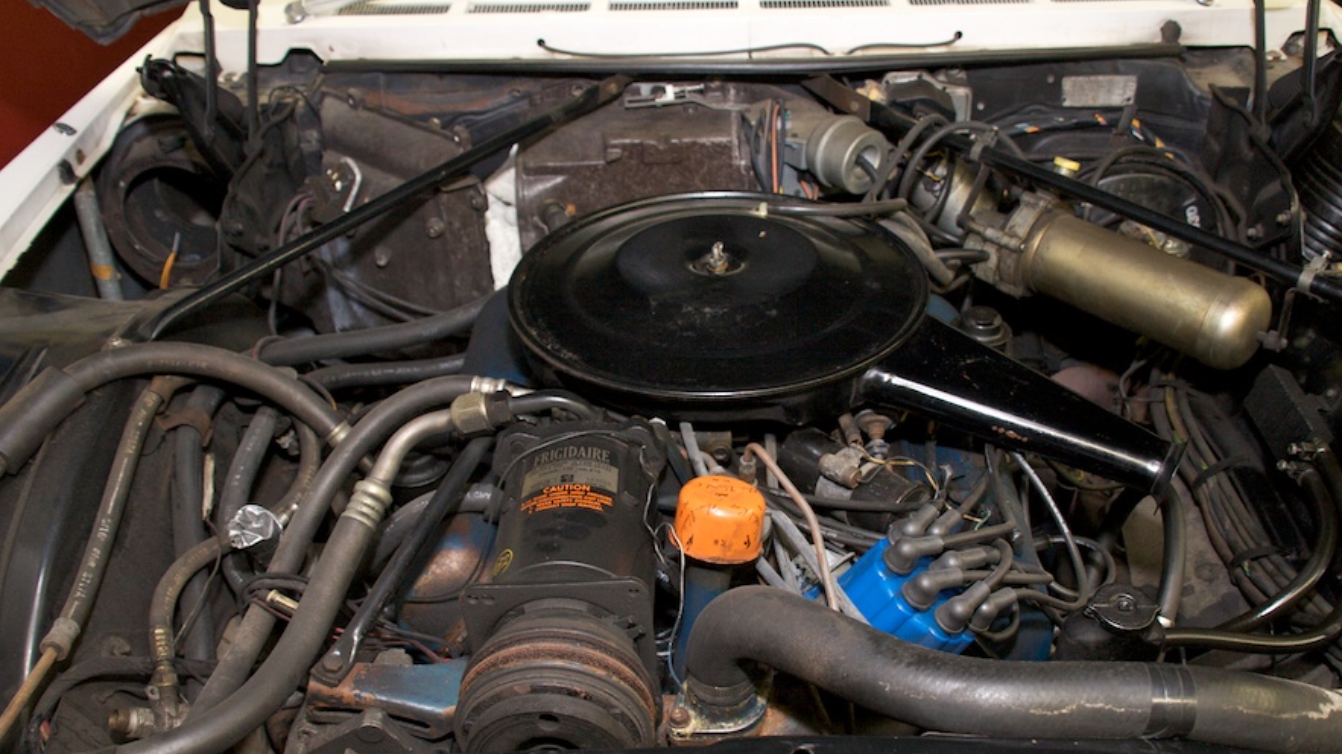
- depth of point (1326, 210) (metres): 1.229
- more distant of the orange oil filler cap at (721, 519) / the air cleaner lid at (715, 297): air cleaner lid
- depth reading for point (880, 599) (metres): 0.889
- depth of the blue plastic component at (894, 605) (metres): 0.883
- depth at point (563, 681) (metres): 0.780
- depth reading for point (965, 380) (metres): 0.989
